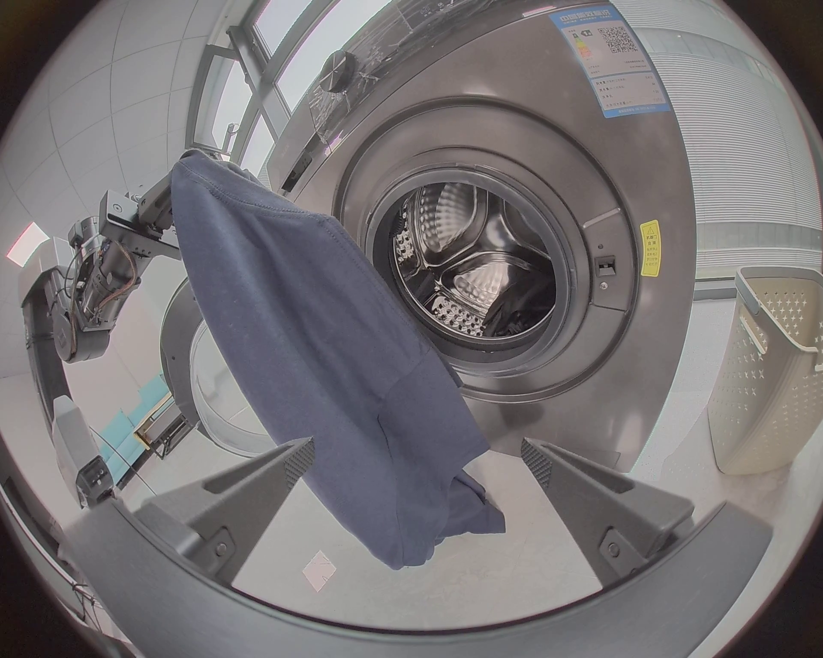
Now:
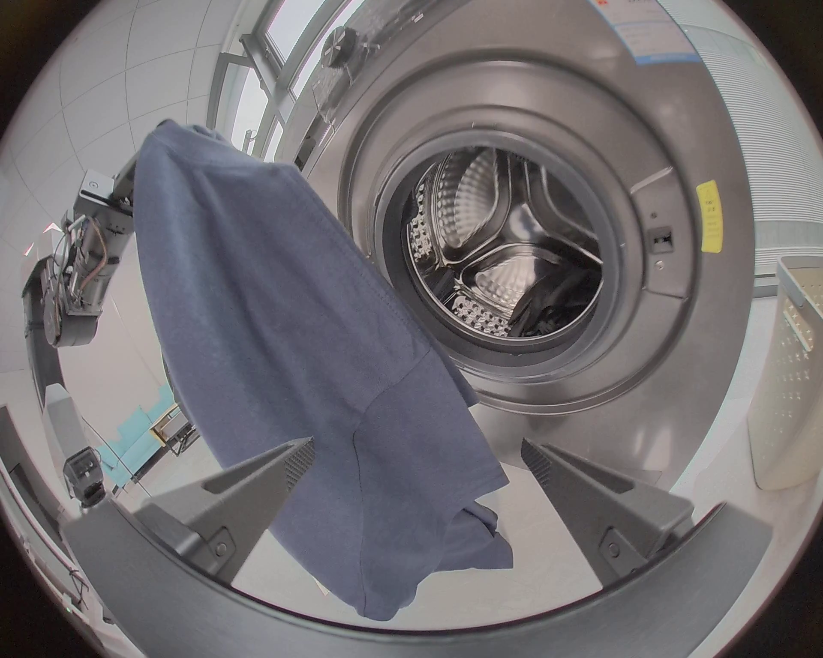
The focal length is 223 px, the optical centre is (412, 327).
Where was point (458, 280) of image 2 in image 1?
[438, 282]
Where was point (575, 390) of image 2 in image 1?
[537, 382]
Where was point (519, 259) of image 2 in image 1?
[494, 264]
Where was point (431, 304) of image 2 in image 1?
[414, 306]
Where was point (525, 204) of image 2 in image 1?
[500, 216]
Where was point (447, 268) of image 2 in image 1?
[428, 271]
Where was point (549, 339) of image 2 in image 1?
[516, 339]
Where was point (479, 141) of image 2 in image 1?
[460, 179]
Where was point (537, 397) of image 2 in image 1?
[506, 388]
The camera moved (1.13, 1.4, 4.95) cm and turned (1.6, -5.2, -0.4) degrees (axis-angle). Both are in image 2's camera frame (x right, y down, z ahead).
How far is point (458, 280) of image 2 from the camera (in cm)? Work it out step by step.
Same point in image 1: (438, 282)
Lens distortion: small
Corrected for the turn = (438, 282) rotated by (-1.6, 5.2, 0.4) degrees = (459, 288)
Shift in y = 288 - 280 = 8 px, too small to triangulate
Depth ≈ 61.9 cm
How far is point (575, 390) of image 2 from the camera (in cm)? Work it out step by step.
Same point in image 1: (537, 382)
Lens distortion: too large to triangulate
Depth ≈ 24.1 cm
